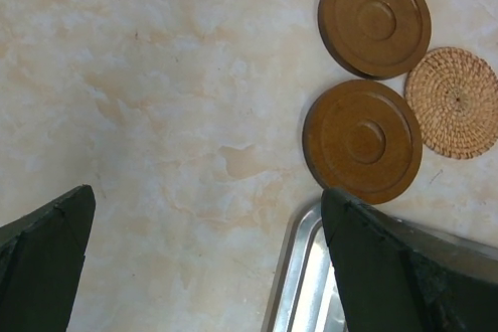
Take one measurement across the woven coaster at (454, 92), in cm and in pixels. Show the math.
True size ≈ 10.6 cm
Opposite edges: (436, 50), (478, 154)
Size in the image = √((478 − 436)² + (154 − 50)²) = 112 px
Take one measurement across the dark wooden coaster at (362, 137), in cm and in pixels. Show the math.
True size ≈ 11.0 cm
Opposite edges: (306, 120), (421, 159)
Size in the image = √((421 − 306)² + (159 − 120)²) = 121 px
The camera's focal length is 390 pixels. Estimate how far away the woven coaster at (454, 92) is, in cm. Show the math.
Distance = focal length × true size / size in the image = 390 × 10.6 / 112 = 36.9 cm
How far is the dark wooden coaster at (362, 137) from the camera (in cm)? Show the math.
Distance = focal length × true size / size in the image = 390 × 11.0 / 121 = 35.5 cm
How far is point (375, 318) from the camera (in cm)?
10.1
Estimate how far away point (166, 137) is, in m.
0.32
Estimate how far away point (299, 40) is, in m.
0.35
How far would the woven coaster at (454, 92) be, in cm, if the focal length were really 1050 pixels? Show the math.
Distance = focal length × true size / size in the image = 1050 × 10.6 / 112 = 99.4 cm
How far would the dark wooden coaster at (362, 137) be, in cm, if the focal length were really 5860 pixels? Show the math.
Distance = focal length × true size / size in the image = 5860 × 11.0 / 121 = 532.7 cm
